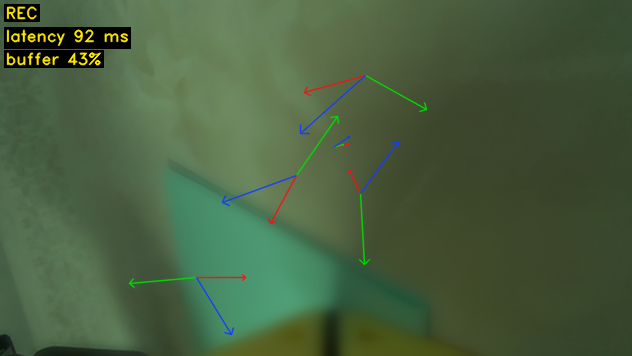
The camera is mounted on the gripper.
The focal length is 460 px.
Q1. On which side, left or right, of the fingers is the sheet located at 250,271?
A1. Left.

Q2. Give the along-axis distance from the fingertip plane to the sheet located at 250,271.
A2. 0.025 m.

